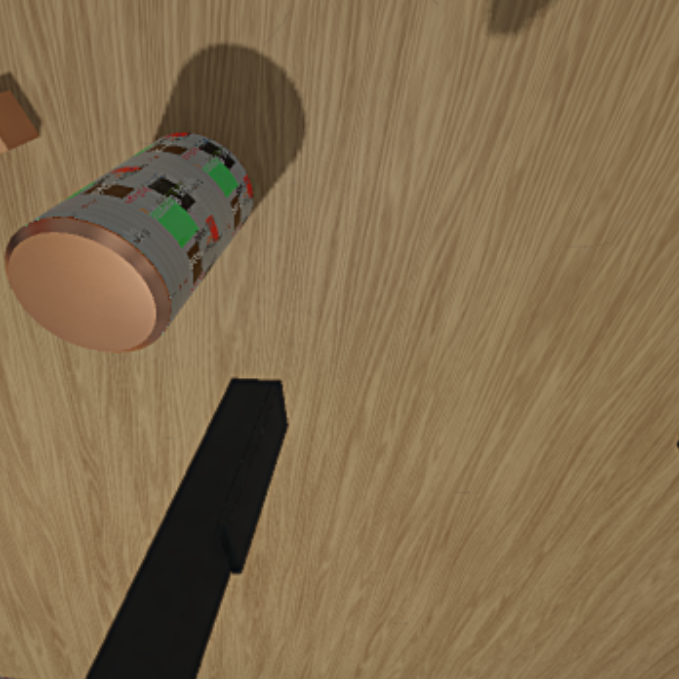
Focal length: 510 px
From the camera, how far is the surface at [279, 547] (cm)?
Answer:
Approximately 56.1 centimeters.
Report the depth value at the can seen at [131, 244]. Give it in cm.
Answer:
Approximately 20.8 centimeters.
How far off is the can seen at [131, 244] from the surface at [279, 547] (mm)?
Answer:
Approximately 434 millimeters.
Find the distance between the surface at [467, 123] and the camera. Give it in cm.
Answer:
Approximately 26.4 centimeters.
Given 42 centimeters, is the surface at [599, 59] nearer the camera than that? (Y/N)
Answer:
Y.
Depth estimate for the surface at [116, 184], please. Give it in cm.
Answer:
Approximately 23.1 centimeters.
